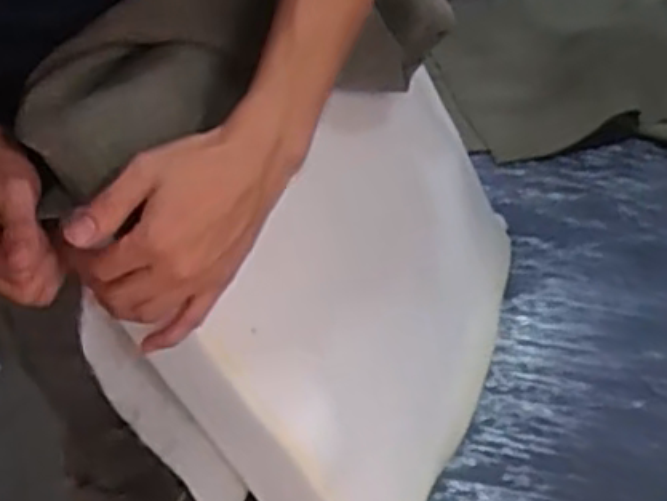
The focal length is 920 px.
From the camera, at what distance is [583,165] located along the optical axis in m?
1.129

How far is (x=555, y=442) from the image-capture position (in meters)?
0.840

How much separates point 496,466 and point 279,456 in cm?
23.7

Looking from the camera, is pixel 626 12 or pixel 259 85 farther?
pixel 626 12

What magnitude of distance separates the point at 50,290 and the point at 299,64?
0.708 ft

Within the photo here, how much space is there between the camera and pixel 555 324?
94.5 cm

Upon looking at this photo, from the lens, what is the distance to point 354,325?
725mm

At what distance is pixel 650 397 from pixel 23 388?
47.50 inches

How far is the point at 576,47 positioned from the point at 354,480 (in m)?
0.777

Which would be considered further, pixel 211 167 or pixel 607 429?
pixel 607 429

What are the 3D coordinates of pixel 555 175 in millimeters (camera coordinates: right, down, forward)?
(261, -89, 1119)

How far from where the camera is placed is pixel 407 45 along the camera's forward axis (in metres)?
0.776

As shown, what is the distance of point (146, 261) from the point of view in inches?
21.31

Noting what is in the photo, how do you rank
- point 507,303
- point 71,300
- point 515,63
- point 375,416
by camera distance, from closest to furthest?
1. point 375,416
2. point 71,300
3. point 507,303
4. point 515,63

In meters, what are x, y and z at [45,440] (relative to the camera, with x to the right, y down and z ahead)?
(-0.505, 0.334, 1.578)

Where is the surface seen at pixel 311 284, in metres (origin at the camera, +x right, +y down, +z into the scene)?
(-0.017, 0.025, 0.680)

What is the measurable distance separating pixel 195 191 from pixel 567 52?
84.8cm

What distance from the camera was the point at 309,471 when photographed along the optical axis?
67.5 cm

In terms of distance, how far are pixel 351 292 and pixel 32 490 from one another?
0.982 m

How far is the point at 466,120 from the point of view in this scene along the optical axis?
1.209 m

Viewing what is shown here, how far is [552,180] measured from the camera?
3.656ft

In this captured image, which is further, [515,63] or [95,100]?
[515,63]

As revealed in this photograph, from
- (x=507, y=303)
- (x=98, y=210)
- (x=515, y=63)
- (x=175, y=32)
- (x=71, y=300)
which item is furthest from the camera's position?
(x=515, y=63)
